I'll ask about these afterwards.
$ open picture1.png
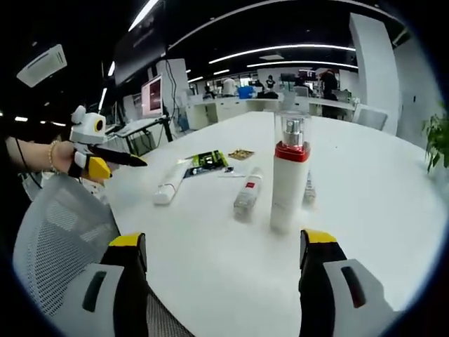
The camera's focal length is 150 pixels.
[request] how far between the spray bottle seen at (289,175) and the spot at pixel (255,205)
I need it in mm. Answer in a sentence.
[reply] The Euclidean distance from the spray bottle seen at (289,175) to the spot at pixel (255,205) measures 127 millimeters.
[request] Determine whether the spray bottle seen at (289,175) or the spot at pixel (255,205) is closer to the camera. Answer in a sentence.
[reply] In the depth comparison of the spray bottle seen at (289,175) and the spot at pixel (255,205), the closer one is the spray bottle seen at (289,175).
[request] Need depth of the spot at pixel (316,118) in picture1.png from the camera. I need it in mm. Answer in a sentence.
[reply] The spot at pixel (316,118) in picture1.png sits 798 millimeters from the camera.
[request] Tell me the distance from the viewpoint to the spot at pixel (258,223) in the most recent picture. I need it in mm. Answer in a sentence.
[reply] The camera is separated from the spot at pixel (258,223) in the most recent picture by 223 millimeters.
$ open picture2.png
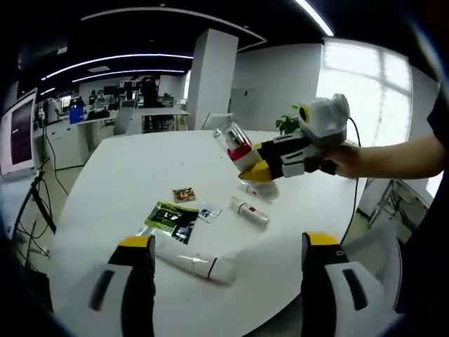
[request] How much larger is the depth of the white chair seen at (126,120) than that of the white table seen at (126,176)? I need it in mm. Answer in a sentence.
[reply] The extra depth of the white chair seen at (126,120) over the white table seen at (126,176) is 1128 millimeters.
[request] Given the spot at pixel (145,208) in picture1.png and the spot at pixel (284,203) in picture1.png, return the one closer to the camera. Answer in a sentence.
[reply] In the depth comparison of the spot at pixel (145,208) in picture1.png and the spot at pixel (284,203) in picture1.png, the closer one is the spot at pixel (284,203) in picture1.png.
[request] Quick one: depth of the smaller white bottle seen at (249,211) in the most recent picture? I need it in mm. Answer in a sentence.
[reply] The smaller white bottle seen at (249,211) in the most recent picture is at a depth of 366 millimeters.
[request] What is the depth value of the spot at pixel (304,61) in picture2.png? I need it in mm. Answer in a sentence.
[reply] The camera depth at the spot at pixel (304,61) in picture2.png is 1984 millimeters.
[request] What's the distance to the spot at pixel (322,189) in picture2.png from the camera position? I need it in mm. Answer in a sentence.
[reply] The distance from the camera to the spot at pixel (322,189) in picture2.png comes out to 573 millimeters.
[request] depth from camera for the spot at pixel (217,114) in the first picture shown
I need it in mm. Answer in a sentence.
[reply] Along the camera's viewing axis, the spot at pixel (217,114) in the first picture shown is 3091 millimeters out.
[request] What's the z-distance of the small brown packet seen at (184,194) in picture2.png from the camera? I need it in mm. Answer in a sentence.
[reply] From the lens, the small brown packet seen at (184,194) in picture2.png is about 433 millimeters away.
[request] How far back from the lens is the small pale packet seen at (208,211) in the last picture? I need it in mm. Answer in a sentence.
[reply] The distance from the camera to the small pale packet seen at (208,211) in the last picture is 384 millimeters.
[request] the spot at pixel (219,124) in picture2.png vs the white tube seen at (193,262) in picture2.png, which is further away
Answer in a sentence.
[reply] Between the white tube seen at (193,262) in picture2.png and the spot at pixel (219,124) in picture2.png, the one that lies farther from the camera is the spot at pixel (219,124) in picture2.png.
